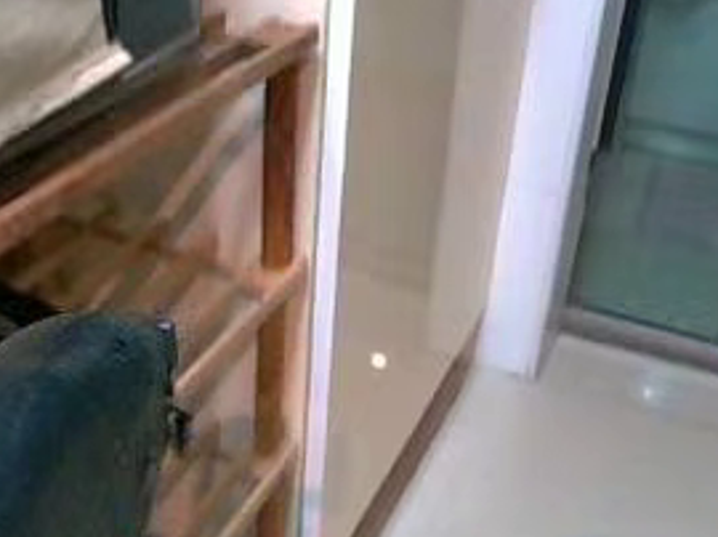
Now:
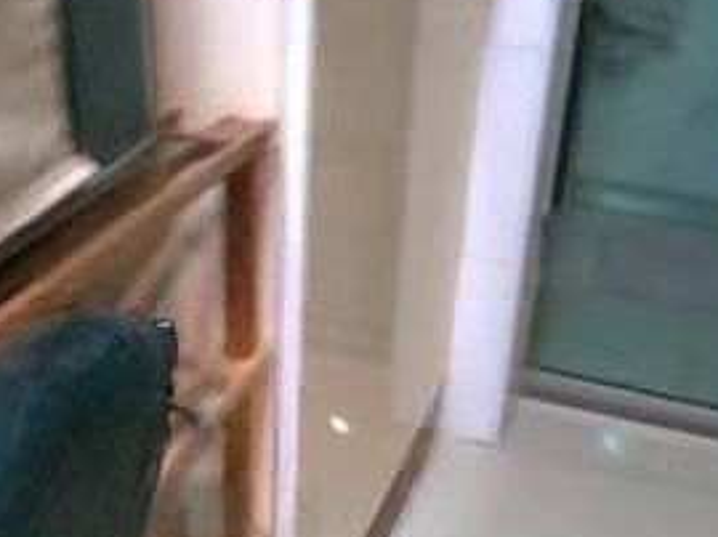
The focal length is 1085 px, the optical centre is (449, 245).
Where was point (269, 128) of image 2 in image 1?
[314, 33]
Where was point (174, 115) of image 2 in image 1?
[219, 15]
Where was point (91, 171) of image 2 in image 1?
[129, 60]
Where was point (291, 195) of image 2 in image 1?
[333, 107]
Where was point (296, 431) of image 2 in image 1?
[329, 349]
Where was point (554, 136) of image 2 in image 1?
[607, 71]
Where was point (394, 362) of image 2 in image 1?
[433, 290]
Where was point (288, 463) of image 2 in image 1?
[320, 381]
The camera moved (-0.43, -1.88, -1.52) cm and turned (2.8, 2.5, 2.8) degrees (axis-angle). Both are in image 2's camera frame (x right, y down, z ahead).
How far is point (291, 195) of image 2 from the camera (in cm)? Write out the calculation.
In image 1: (333, 107)
Lens distortion: small
With the camera's turn undone = (333, 107) rotated by (-2.8, -2.5, -2.8) degrees = (280, 167)
Parallax in y = 167 - 195 = -28 px
Pixels from centre = 167 - 245 = -78 px
Depth = (focal length * move down - pixels from centre * move ahead) / parallax = (1085 * (-1.88) - (-78) * (-1.52)) / (-28) = (-2039.8 - 118.56) / (-28) = -2158.36 / (-28) = 77.1 cm
